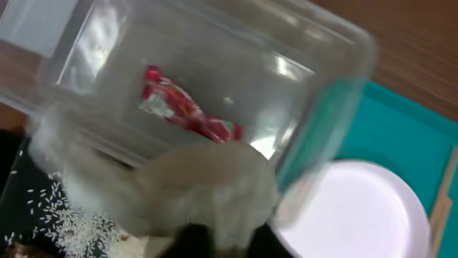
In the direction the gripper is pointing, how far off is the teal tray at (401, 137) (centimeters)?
19.6 cm.
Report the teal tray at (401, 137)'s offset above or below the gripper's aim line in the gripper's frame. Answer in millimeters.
Down 69 mm.
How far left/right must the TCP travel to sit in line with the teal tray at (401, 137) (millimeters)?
Right 225 mm.
